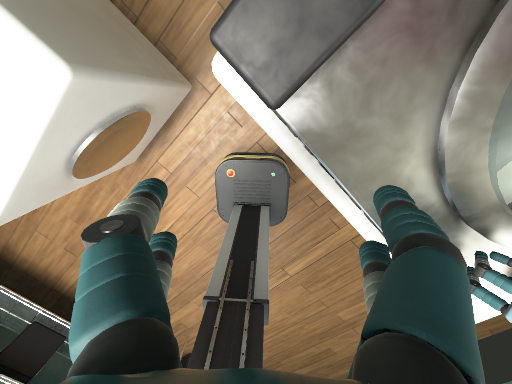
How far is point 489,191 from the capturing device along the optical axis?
0.328 m

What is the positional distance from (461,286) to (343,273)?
6.433 ft

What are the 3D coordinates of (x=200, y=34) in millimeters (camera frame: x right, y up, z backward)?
(-301, 853, -1124)

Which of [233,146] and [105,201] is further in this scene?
[105,201]

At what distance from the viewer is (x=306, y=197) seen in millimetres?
1487

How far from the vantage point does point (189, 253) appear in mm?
1775

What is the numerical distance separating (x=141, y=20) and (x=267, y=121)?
1270mm

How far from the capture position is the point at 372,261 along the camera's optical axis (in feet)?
0.372

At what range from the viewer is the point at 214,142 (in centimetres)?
136.4

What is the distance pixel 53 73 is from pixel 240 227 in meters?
0.813

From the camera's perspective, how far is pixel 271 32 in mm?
252

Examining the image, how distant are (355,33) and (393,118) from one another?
133 mm

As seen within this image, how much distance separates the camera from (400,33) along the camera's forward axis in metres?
0.276

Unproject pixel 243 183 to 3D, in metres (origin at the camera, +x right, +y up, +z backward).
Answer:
(-0.073, 0.049, -1.206)

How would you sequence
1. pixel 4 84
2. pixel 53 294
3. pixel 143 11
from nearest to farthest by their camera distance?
pixel 4 84
pixel 143 11
pixel 53 294

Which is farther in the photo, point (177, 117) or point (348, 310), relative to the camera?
point (348, 310)

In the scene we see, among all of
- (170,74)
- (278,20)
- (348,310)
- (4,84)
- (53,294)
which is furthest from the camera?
(53,294)

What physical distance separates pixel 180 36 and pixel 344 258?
74.05 inches

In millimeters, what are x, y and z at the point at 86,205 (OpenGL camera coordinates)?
(-1337, -106, -1636)

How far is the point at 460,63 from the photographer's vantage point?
285 millimetres

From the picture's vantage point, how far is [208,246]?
1731mm

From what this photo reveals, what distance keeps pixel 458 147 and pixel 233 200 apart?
41.37 inches

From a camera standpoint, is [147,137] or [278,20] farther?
[147,137]
